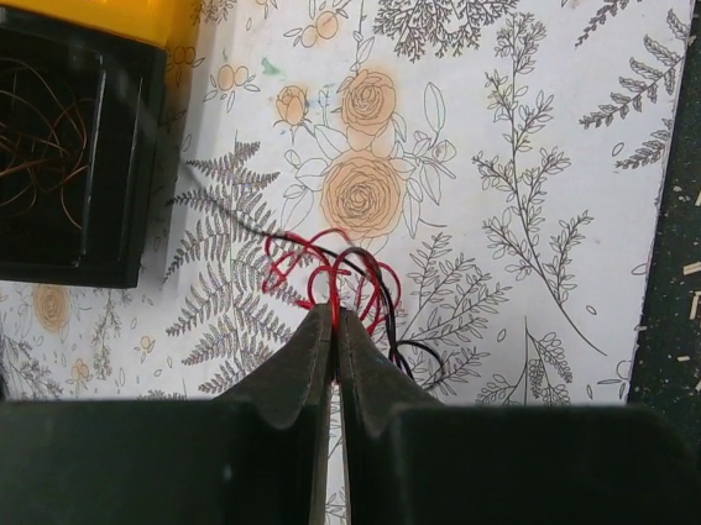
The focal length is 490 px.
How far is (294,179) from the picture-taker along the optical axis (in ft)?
0.755

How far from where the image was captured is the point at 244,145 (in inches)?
9.55

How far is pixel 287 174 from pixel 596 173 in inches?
5.20

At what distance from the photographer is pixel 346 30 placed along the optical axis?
0.215 m

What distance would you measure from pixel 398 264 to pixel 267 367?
12.3 cm

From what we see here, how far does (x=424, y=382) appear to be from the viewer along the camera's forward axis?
8.8 cm

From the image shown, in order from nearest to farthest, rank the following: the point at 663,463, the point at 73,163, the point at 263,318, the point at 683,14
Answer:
the point at 663,463, the point at 683,14, the point at 263,318, the point at 73,163

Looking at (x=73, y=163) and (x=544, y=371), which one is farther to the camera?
(x=73, y=163)

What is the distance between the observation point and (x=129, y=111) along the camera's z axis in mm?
227

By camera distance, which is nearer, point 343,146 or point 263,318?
point 343,146

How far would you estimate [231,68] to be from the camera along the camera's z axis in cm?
24.4

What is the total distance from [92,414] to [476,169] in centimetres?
18.0

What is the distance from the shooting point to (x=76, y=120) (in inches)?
11.54

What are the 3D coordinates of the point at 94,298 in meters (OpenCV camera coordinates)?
(-0.161, 0.022, 0.299)

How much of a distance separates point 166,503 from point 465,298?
176mm

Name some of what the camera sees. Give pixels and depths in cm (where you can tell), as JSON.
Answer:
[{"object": "cables", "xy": [335, 299]}, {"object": "black bin", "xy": [127, 169], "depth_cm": 23.3}]

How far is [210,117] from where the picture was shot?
0.824 ft

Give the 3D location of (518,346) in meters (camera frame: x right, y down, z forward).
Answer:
(0.065, 0.033, 0.189)
